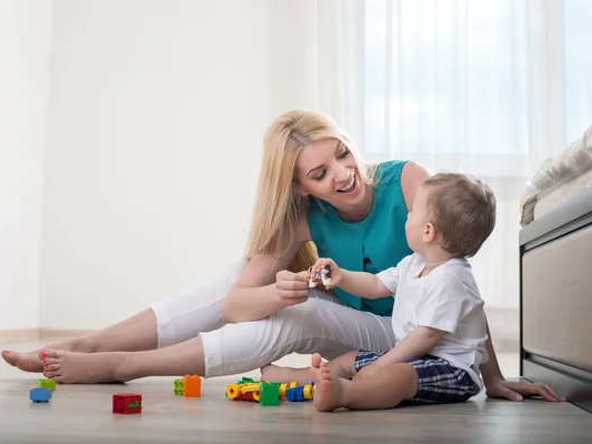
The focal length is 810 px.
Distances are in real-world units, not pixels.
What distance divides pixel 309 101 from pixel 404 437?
308 cm

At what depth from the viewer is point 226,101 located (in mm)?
4240

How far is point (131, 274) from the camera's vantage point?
13.9 feet

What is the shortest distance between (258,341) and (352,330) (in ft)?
0.72

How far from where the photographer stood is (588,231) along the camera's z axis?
4.27ft

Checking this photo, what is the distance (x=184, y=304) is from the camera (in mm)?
1916

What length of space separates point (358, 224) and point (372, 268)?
10 cm

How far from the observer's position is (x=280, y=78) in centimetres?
410

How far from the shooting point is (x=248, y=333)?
1650 mm

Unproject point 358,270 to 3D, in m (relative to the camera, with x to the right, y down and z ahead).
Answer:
(0.14, 0.11, 1.85)

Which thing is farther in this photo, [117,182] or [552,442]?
[117,182]

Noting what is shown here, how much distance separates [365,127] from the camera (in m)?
4.00

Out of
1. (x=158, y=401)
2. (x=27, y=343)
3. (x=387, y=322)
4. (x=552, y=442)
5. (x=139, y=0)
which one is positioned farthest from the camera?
(x=139, y=0)

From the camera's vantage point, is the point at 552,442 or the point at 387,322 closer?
the point at 552,442

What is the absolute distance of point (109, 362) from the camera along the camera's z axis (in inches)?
65.6

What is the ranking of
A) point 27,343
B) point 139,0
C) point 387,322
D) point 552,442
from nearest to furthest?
point 552,442, point 387,322, point 27,343, point 139,0

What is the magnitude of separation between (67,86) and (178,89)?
2.03 ft

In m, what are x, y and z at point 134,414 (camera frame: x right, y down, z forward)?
(-0.25, 0.30, 1.24)

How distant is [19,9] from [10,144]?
0.68 meters

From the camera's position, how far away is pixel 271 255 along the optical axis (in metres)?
1.86

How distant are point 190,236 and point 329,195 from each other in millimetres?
2553

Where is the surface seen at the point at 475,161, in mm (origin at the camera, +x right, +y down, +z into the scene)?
(860, -289, 3900)
